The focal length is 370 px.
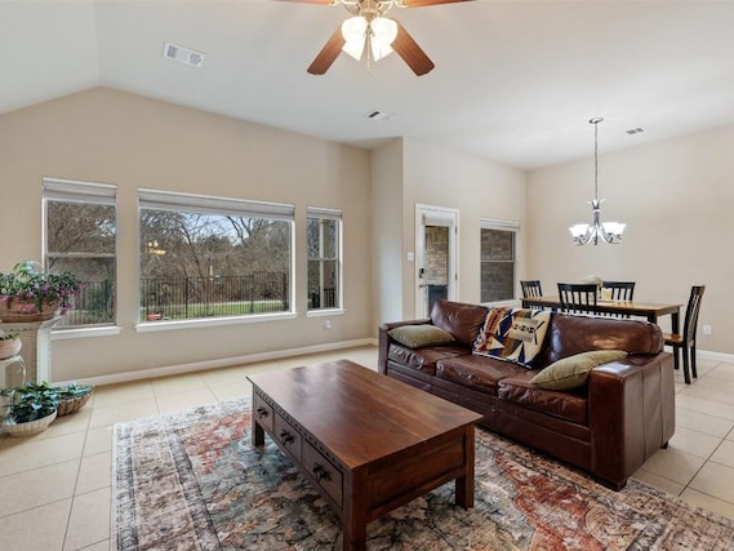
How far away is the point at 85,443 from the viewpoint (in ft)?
8.57

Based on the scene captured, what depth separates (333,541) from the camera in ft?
5.41

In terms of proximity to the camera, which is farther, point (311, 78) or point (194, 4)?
point (311, 78)

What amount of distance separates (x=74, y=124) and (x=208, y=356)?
2771 mm

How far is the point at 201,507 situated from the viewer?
1.89m

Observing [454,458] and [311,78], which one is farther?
[311,78]

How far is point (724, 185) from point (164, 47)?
646cm

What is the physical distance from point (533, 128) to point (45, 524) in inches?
226

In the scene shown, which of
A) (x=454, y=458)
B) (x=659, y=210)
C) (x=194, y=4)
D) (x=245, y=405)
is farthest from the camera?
(x=659, y=210)

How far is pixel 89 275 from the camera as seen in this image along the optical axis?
382 cm

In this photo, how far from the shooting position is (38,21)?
2541 mm

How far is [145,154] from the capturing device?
400cm

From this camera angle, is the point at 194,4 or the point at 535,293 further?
the point at 535,293

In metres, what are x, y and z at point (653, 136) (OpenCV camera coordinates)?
(3.92, -1.91, 5.02)

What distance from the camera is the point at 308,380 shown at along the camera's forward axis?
2.51 m

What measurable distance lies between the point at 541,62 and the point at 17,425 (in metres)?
5.05

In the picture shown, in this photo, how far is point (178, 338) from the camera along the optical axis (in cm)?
424

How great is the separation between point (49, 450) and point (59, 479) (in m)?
0.47

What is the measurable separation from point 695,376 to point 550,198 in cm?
359

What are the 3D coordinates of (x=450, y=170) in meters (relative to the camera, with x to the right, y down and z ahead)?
(1.31, -1.63, 5.75)

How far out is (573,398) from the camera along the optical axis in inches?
84.5

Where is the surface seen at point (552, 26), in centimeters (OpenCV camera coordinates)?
(139, -186, 275)

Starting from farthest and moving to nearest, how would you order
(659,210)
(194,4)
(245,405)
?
1. (659,210)
2. (245,405)
3. (194,4)
